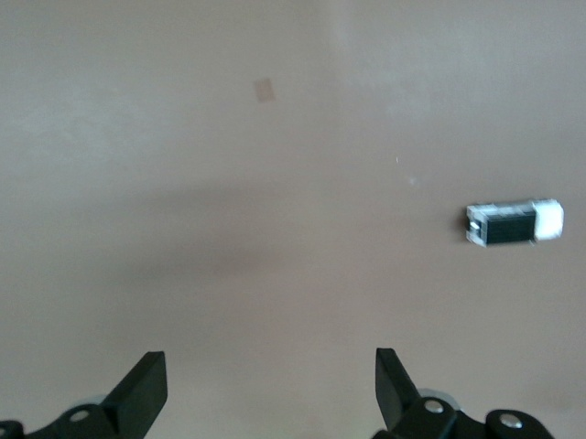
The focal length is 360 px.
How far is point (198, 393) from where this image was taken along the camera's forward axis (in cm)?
62.9

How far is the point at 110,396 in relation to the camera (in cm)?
11.8

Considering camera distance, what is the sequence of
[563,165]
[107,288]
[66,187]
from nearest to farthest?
[563,165] → [66,187] → [107,288]

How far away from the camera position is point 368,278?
0.554 metres

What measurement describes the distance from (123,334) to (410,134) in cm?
56.2

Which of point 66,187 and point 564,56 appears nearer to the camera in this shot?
point 564,56

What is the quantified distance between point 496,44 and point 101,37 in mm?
524

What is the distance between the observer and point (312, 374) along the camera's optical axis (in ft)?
1.993

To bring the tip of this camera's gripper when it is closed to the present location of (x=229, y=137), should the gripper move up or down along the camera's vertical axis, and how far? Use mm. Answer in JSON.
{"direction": "up", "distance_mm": 184}

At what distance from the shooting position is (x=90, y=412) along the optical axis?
0.106 metres

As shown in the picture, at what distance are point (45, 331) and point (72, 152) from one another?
32.1 centimetres

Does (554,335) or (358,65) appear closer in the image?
(358,65)

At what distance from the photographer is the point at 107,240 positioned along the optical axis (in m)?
0.556

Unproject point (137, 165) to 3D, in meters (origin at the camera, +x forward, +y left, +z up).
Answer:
(0.521, 0.233, 0.086)

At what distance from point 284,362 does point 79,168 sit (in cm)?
44.8

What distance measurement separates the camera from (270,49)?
1.543ft

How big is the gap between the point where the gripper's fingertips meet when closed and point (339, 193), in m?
0.378

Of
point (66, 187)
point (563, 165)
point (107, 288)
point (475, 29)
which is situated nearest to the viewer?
point (475, 29)

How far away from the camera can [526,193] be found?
0.506 m

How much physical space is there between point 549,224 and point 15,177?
78.2 cm

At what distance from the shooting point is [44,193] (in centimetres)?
53.9

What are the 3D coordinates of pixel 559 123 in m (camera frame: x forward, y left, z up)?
(0.478, -0.359, 0.137)

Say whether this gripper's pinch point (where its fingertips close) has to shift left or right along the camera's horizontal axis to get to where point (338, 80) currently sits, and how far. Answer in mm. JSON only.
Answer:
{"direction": "right", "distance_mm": 68}

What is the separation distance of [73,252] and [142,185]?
168mm

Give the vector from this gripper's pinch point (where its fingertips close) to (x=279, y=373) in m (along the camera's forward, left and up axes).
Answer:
(0.445, 0.017, -0.197)

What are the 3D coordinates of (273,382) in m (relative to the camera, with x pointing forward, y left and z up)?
(0.616, 0.039, -0.278)

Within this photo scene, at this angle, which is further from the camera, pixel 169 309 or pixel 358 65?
pixel 169 309
